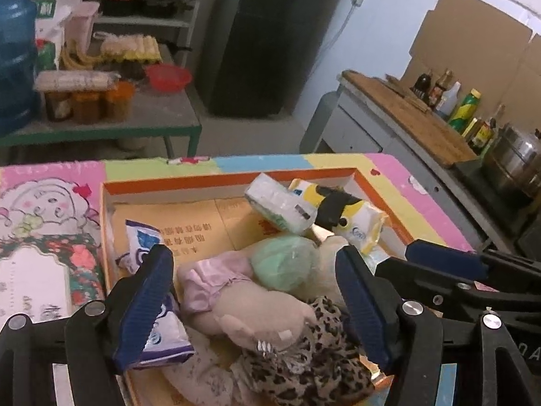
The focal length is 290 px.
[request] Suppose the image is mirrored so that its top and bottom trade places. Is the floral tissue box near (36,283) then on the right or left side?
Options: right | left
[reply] left
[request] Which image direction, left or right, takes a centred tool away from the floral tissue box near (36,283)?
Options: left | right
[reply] right
